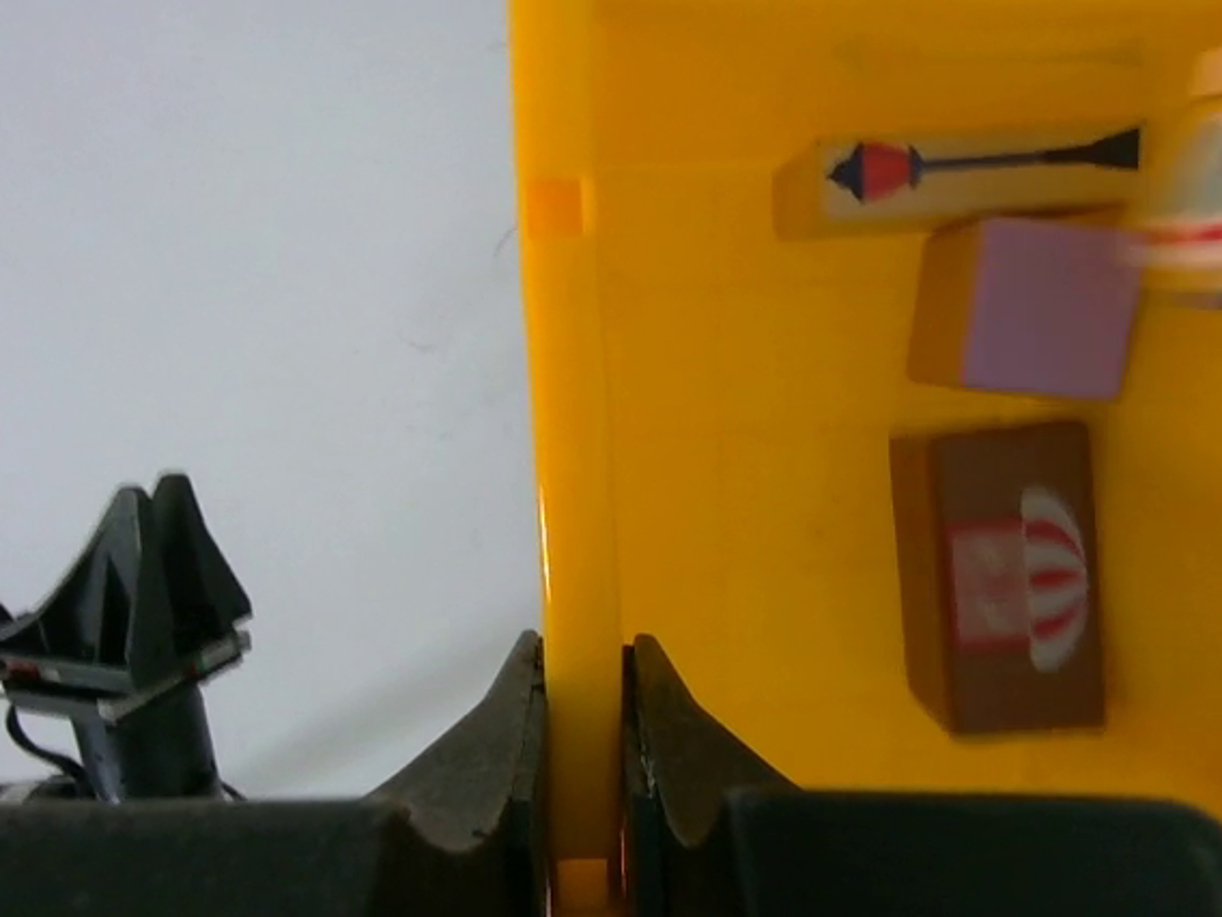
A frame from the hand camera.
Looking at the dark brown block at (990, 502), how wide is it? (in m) 0.044 meters.
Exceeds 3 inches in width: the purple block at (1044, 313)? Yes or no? No.
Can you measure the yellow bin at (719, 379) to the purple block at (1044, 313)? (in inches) 2.8 inches.
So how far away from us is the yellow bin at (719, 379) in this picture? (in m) 0.202 meters.
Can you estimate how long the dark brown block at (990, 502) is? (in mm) 73 millimeters.
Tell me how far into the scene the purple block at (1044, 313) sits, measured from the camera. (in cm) 18.4 centimeters.
